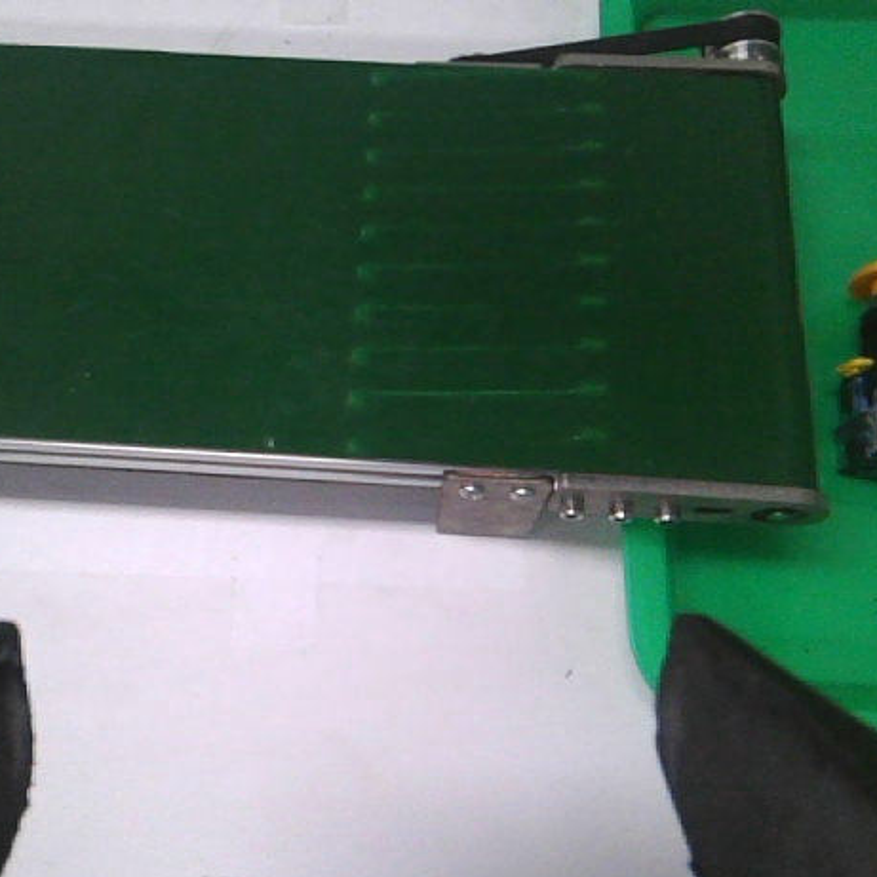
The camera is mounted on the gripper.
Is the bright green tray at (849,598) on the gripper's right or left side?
right

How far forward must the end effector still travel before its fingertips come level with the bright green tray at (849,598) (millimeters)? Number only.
199

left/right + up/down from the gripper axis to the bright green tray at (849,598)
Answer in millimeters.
right by 176; down by 102

